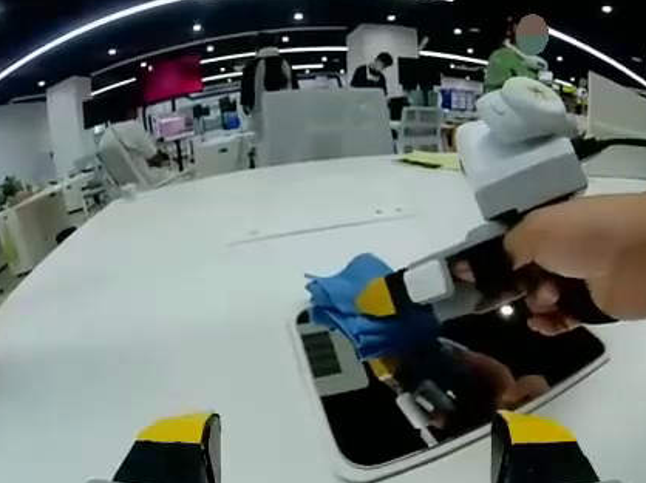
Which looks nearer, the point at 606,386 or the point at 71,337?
the point at 606,386

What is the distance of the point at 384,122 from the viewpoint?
3.696ft

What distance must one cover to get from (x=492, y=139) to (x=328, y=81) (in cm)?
560.2

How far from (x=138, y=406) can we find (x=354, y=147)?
105.7 cm

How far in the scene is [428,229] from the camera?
0.451 m

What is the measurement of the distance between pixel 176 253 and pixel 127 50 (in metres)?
5.744

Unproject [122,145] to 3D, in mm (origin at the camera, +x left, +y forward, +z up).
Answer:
(1067, 1453, 530)

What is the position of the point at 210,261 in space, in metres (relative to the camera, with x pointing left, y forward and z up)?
(0.146, 0.409, -0.024)

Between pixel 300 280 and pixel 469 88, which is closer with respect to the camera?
pixel 300 280

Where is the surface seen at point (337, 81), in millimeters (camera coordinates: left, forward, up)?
(-204, 5042, 2717)

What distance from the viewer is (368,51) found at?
5126 mm

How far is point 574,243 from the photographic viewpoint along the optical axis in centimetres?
11.4

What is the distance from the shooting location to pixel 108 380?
0.216 m

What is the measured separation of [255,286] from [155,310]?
4.54 inches

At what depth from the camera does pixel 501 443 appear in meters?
0.079

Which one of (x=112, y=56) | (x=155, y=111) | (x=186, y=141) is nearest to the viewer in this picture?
(x=155, y=111)

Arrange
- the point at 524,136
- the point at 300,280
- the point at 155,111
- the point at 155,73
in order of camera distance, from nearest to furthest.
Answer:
the point at 524,136 < the point at 300,280 < the point at 155,73 < the point at 155,111

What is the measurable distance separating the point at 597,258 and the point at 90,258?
25.67 inches

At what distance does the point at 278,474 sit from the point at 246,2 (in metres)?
5.394

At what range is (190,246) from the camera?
0.464m

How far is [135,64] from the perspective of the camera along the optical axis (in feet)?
14.593

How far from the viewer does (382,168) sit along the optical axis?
0.849m

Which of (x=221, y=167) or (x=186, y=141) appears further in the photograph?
(x=186, y=141)
